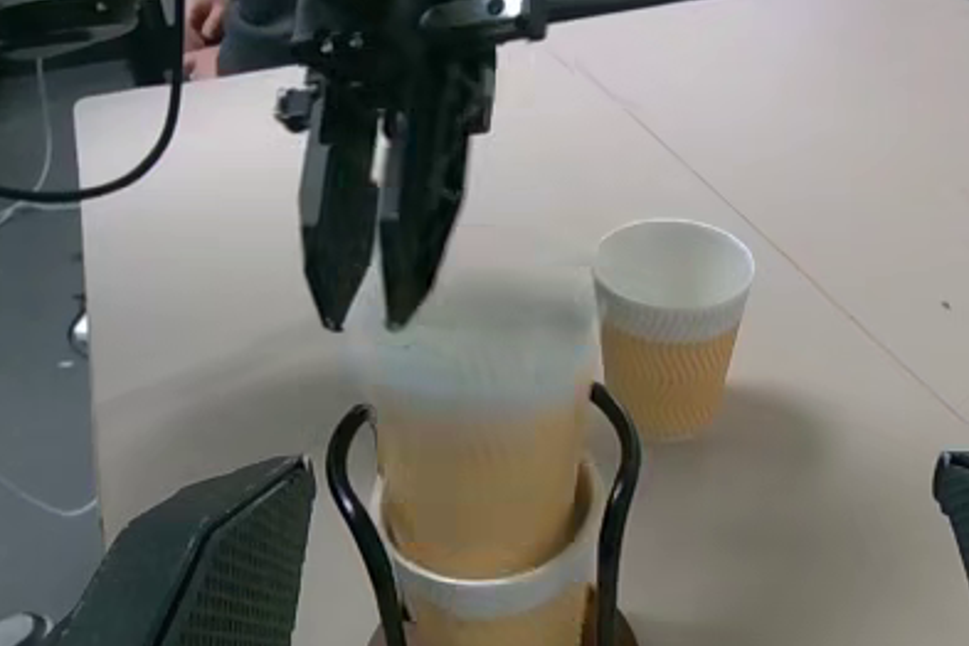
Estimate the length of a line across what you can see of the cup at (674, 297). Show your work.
Real span ≈ 10.2 cm
Endpoints: (674, 220), (674, 440)
Span in pixels = 440 - 220 = 220 px
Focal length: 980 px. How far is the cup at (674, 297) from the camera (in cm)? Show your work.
Depth = focal length · real span / span in pixels = 980 · 10.2 / 220 = 45.4 cm
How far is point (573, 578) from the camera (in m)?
0.296
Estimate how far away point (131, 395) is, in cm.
49.6
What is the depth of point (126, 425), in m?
0.480
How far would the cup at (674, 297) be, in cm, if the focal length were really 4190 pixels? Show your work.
Depth = focal length · real span / span in pixels = 4190 · 10.2 / 220 = 194.3 cm
